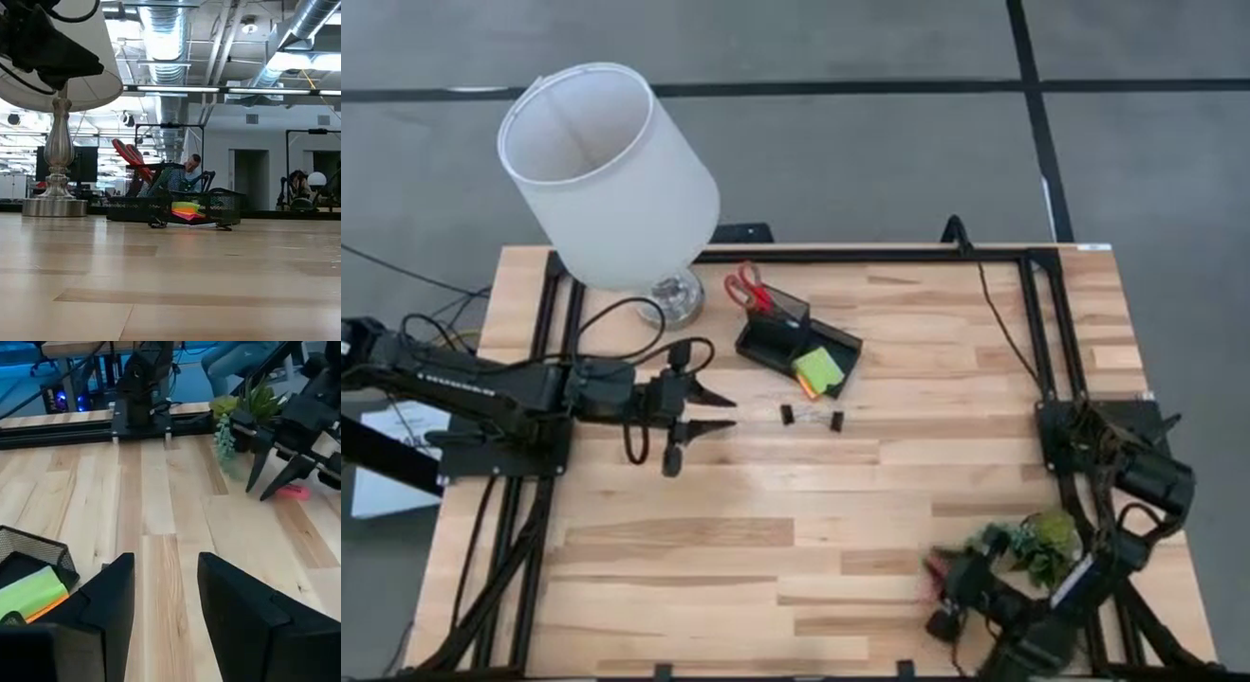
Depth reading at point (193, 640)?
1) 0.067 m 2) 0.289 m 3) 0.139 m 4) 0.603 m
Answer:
2
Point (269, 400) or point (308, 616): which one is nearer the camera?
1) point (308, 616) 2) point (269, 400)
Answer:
1
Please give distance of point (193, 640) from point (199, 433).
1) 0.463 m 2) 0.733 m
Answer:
1
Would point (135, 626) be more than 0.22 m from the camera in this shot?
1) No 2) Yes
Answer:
2
